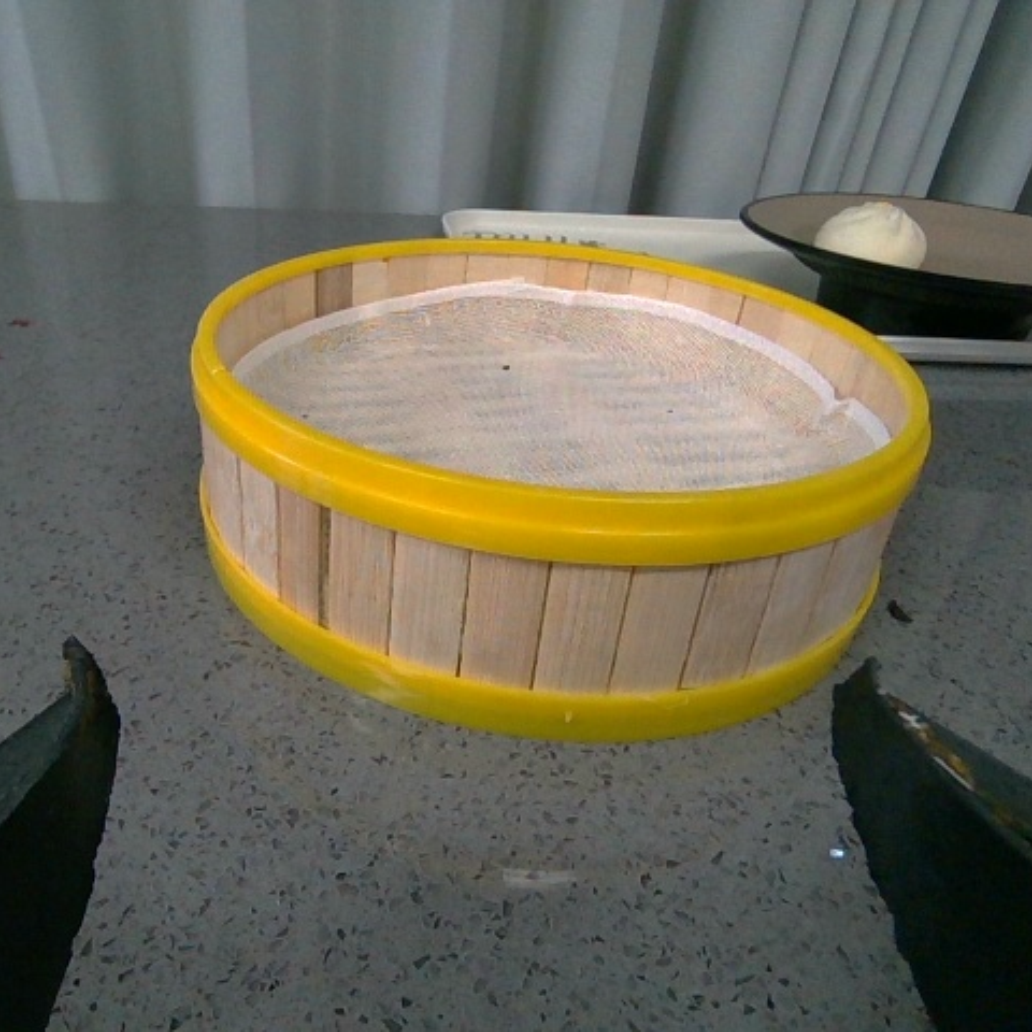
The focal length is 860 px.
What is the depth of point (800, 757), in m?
0.21
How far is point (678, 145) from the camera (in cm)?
70.4
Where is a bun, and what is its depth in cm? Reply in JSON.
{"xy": [869, 228], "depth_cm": 46.5}
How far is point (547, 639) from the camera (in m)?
0.19
